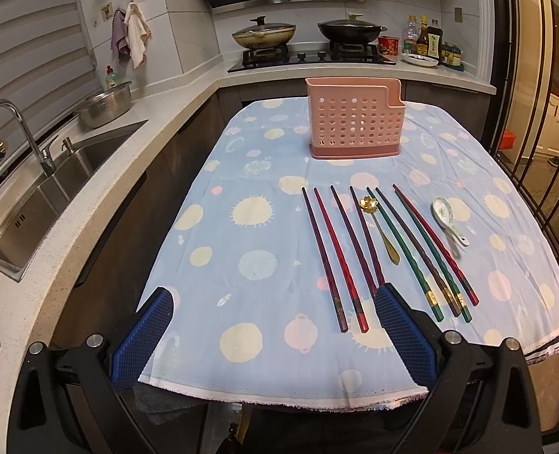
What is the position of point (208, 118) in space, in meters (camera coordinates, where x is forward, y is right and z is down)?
(0.836, -0.266, -0.404)

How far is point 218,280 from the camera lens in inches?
11.65

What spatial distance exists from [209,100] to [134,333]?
935mm

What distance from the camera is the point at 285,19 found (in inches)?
41.67

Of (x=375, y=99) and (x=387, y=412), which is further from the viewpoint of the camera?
(x=375, y=99)

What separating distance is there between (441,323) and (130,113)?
104.1 cm

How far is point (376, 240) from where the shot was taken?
31.3 cm

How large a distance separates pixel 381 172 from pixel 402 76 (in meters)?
0.706

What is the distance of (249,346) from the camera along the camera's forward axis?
9.31 inches

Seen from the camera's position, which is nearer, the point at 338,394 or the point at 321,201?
the point at 338,394

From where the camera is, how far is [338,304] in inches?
10.17

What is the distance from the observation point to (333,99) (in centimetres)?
36.7

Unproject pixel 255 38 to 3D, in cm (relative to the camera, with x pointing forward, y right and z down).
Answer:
(87.0, -10.3, -84.0)

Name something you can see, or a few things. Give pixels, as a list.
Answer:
- tap (29, 136)
- sink (50, 194)

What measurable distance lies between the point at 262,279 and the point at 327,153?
0.912 ft

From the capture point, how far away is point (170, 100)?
73.2cm

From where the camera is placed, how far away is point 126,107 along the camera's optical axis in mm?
771

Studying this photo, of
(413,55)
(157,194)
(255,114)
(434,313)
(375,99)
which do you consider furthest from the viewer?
(413,55)
